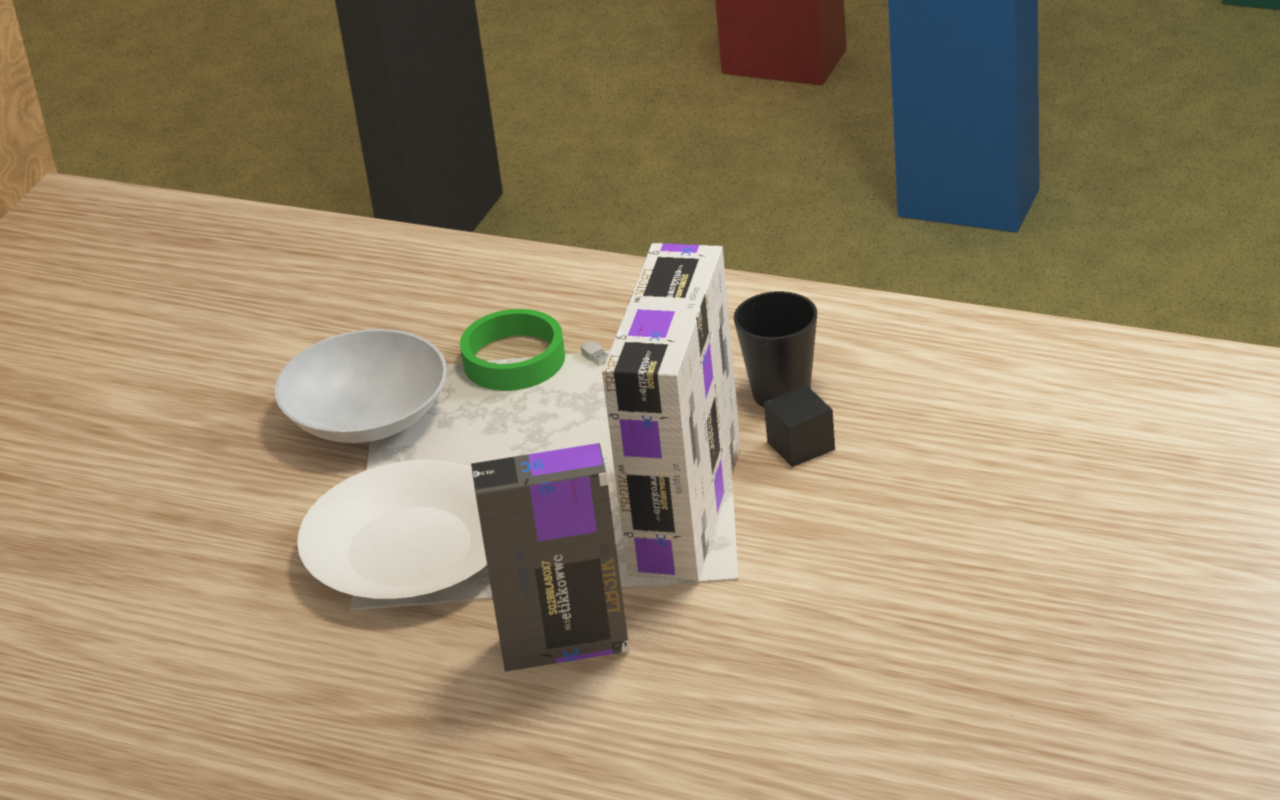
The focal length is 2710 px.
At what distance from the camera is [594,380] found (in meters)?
2.362

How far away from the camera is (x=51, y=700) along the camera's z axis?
6.870 feet

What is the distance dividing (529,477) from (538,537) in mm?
50

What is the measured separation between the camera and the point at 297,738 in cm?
203.3

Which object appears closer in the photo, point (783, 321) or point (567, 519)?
point (567, 519)

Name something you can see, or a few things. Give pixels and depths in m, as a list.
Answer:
- USB stick [594, 352]: 2.384 m

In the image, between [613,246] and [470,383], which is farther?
[613,246]

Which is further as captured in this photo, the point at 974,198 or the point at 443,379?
the point at 974,198

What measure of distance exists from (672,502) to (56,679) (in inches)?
19.71

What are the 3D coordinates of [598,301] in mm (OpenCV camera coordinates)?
(-38, -90, 2464)

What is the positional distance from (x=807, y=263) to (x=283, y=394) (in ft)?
6.091

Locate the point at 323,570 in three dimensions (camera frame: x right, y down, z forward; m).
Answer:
(-0.252, 0.136, 2.158)

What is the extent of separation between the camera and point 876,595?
6.896 feet

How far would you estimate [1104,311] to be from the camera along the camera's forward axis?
3.920m

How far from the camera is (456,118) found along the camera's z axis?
412.6 cm

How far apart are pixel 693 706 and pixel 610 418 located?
0.740ft

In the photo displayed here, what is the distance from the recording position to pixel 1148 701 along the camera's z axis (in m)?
1.979

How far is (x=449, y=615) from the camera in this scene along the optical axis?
83.88 inches
